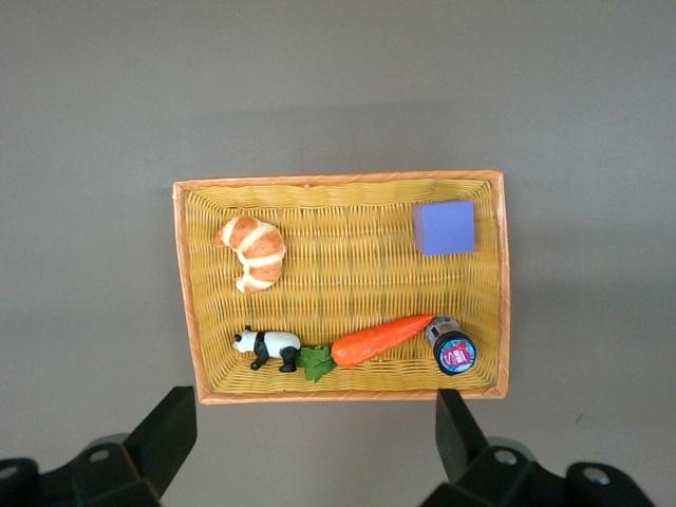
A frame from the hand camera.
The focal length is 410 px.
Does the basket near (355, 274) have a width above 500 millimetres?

No.

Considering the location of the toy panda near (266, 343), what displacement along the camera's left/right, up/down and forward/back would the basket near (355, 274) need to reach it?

118 millimetres to the left, 92 millimetres down and 14 millimetres back.

